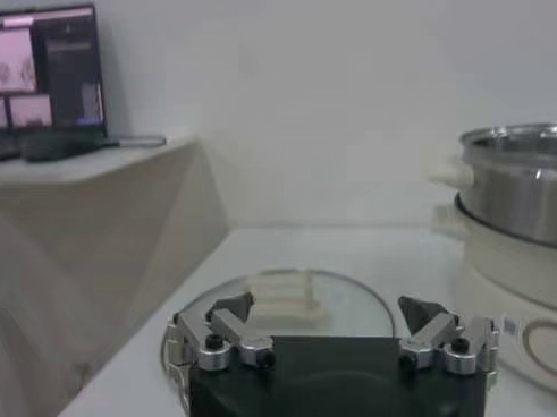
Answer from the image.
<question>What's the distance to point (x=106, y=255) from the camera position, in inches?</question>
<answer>Somewhere near 37 inches.</answer>
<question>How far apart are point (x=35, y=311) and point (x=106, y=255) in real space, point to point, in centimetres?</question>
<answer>~32 centimetres</answer>
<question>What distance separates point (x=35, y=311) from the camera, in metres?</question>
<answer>Maybe 1.07 metres.</answer>
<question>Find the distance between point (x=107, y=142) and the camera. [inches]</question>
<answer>About 26 inches from the camera.</answer>
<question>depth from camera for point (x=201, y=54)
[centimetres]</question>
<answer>About 75 centimetres.</answer>
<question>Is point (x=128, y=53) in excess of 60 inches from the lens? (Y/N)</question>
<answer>N.</answer>
